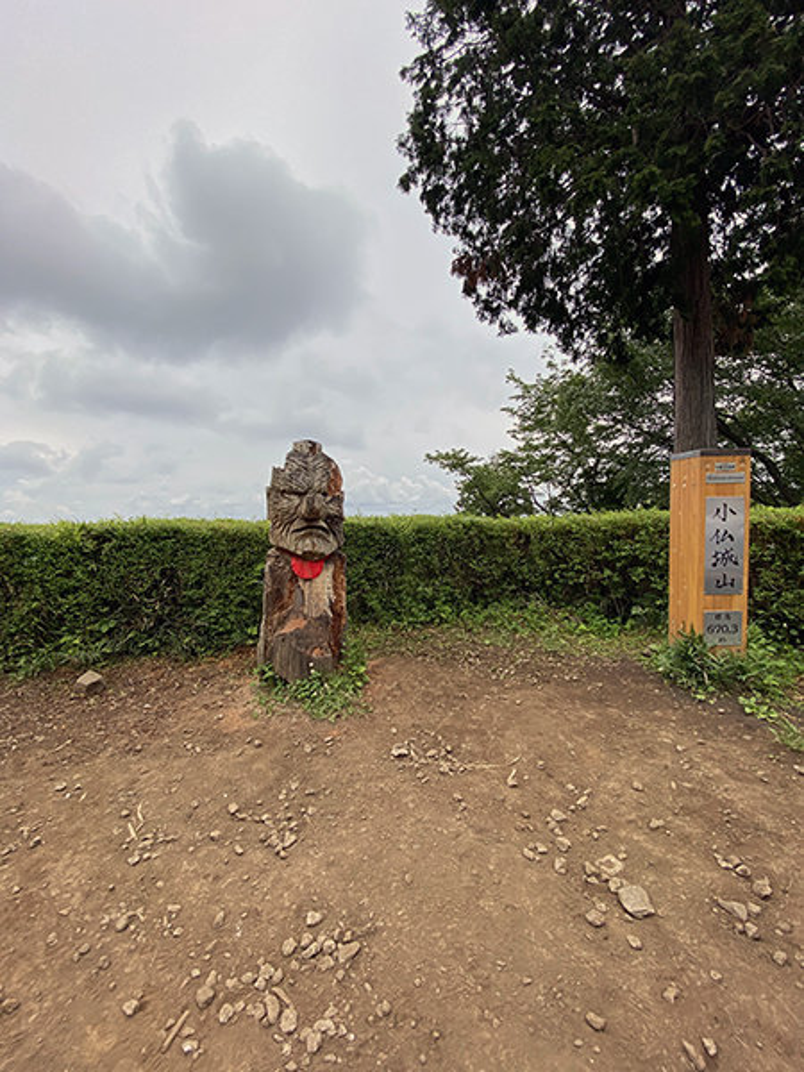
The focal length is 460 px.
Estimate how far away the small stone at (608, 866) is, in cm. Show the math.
Opposite edges: (598, 872), (623, 861)
Actual size ≈ 13.0 cm
Size in pixels = √((623 - 598)² + (872 - 861)²) = 27 px
Depth = focal length × actual size / size in pixels = 460 × 13.0 / 27 = 221.5 cm
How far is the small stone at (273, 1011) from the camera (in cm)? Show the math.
Opposite edges: (269, 993), (274, 1025)
Actual size ≈ 11.4 cm
Size in pixels = √((274 - 269)² + (1025 - 993)²) = 32 px
Depth = focal length × actual size / size in pixels = 460 × 11.4 / 32 = 163.9 cm
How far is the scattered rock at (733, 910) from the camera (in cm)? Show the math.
Opposite edges: (715, 898), (747, 921)
Actual size ≈ 16.6 cm
Size in pixels = √((747 - 715)² + (921 - 898)²) = 39 px
Depth = focal length × actual size / size in pixels = 460 × 16.6 / 39 = 195.8 cm
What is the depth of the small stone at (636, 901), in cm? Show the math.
Opposite edges: (626, 884), (644, 919)
Actual size ≈ 16.9 cm
Size in pixels = √((644 - 626)² + (919 - 884)²) = 39 px
Depth = focal length × actual size / size in pixels = 460 × 16.9 / 39 = 199.3 cm
